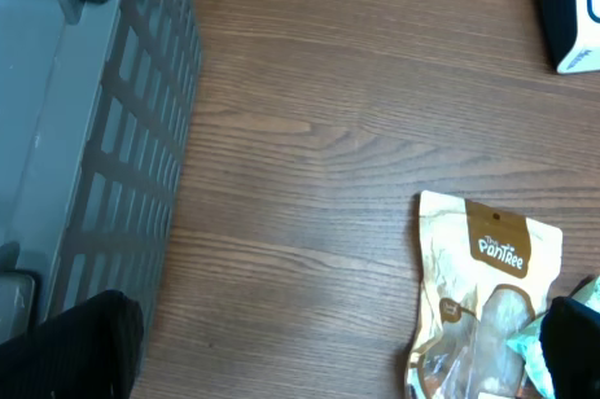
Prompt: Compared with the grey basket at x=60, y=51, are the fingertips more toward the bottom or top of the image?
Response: bottom

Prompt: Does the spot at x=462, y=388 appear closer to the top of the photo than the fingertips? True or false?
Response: false

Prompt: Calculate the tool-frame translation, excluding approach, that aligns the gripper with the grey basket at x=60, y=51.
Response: left 4.1 in, up 1.6 in

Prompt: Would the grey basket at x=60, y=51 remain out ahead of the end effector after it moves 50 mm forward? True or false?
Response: true

